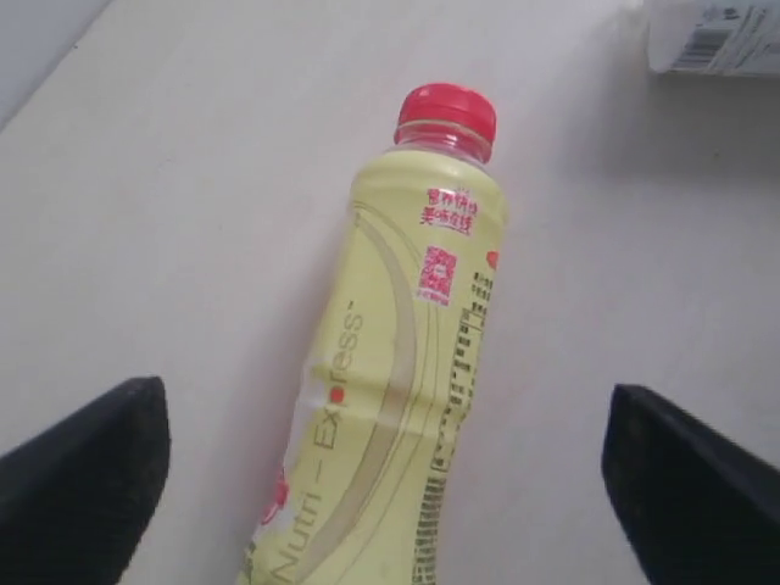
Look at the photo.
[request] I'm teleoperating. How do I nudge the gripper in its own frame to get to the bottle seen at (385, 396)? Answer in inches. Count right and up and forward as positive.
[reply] (-0.1, -1.3, 2.5)
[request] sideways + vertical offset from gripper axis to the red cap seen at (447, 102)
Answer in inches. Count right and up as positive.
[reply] (0.8, 1.9)
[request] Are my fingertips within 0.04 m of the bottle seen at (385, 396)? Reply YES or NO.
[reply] NO
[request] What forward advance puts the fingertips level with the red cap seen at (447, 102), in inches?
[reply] 5.4
